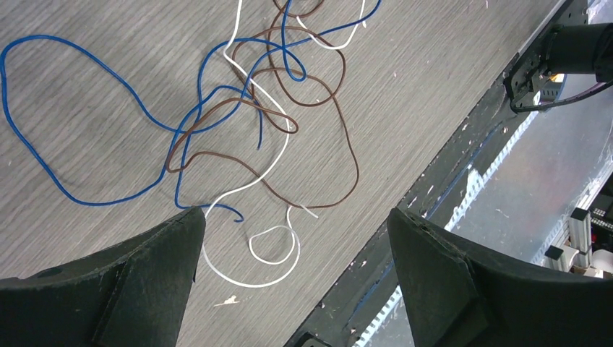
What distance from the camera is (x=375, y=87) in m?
0.305

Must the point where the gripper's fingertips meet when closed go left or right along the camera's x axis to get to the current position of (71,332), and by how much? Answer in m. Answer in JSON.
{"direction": "left", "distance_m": 0.044}

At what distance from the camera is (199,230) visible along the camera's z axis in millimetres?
139

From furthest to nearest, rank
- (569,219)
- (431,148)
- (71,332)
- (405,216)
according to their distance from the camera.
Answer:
(569,219), (431,148), (405,216), (71,332)

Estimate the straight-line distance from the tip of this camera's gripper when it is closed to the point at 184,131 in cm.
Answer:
12.1

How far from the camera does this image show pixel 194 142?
0.751 ft

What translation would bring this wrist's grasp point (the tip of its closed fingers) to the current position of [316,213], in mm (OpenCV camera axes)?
(13, 21, 161)

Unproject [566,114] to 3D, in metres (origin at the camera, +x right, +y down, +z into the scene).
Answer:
(0.464, -0.106, 0.551)

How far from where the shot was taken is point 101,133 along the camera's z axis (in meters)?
0.197

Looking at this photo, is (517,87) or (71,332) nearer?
(71,332)

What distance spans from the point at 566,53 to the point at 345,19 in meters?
0.351

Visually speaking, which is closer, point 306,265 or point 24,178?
point 24,178

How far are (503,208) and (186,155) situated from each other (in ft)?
1.701

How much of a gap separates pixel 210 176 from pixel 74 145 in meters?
0.088

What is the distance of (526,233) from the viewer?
608mm

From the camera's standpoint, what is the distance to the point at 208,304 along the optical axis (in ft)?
0.901

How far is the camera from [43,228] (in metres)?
0.195

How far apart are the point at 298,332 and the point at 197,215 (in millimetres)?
265

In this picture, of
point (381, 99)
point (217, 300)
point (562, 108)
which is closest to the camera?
point (217, 300)

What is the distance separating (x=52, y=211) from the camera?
0.195m

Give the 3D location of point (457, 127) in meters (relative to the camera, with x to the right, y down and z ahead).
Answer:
(0.193, -0.059, 0.396)

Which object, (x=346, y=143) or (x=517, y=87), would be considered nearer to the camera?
(x=346, y=143)

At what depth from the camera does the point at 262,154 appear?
0.856 ft

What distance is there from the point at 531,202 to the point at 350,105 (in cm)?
48.6

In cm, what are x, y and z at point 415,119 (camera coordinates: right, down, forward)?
(12.2, -6.1, 34.9)

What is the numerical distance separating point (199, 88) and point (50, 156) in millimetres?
99

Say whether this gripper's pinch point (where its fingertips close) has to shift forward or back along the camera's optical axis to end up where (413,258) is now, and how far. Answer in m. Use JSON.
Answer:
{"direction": "back", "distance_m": 0.032}
